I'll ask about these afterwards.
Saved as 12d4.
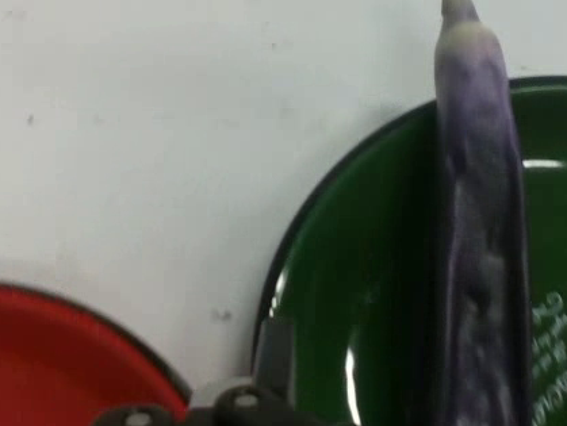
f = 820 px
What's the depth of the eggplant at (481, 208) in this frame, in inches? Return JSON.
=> {"estimate_in": 10.9}
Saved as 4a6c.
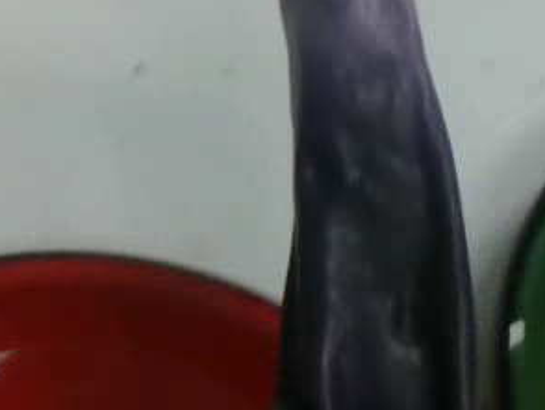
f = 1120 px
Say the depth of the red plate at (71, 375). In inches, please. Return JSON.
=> {"estimate_in": 12.2}
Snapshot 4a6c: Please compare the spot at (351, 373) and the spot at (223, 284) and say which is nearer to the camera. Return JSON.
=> {"estimate": "spot at (351, 373)"}
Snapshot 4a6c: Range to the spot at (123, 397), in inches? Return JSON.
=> {"estimate_in": 12.1}
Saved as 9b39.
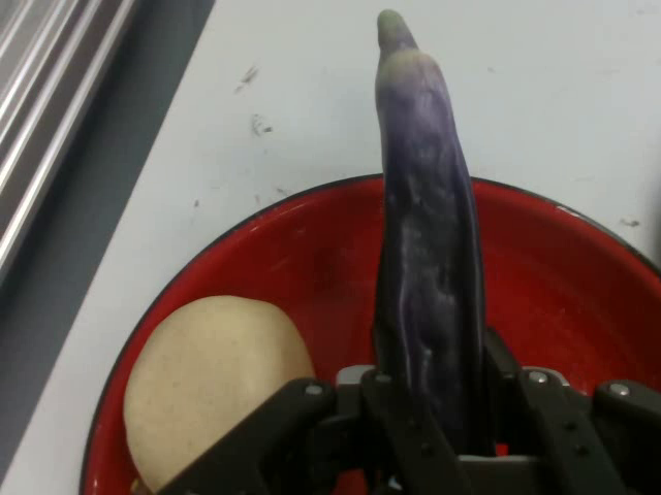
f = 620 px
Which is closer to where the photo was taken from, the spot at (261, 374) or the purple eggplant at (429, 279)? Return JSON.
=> {"estimate": "purple eggplant at (429, 279)"}
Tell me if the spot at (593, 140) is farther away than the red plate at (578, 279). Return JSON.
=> {"estimate": true}
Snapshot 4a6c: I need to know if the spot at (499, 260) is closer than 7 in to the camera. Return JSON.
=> {"estimate": false}
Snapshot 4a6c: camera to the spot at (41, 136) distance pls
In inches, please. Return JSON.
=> {"estimate_in": 14.3}
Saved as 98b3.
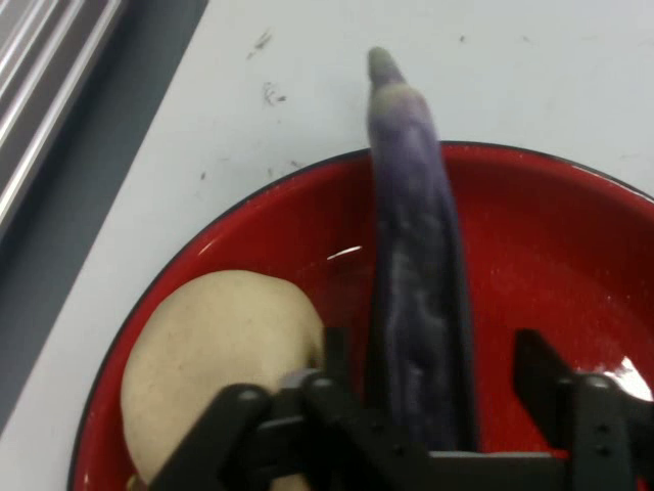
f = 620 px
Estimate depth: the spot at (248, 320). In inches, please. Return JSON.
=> {"estimate_in": 7.6}
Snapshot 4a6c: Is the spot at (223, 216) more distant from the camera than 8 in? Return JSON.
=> {"estimate": true}
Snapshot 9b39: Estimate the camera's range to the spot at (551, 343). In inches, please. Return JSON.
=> {"estimate_in": 10.2}
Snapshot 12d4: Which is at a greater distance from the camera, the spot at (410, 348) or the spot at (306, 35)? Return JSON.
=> {"estimate": "spot at (306, 35)"}
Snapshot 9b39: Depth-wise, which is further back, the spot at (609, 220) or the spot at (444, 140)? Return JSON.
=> {"estimate": "spot at (609, 220)"}
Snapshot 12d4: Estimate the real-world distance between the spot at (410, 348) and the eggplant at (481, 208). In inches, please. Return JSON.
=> {"estimate_in": 2.4}
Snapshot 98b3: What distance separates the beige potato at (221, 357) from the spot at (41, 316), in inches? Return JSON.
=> {"estimate_in": 5.8}
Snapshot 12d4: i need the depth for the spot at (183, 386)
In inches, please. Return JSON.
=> {"estimate_in": 10.9}
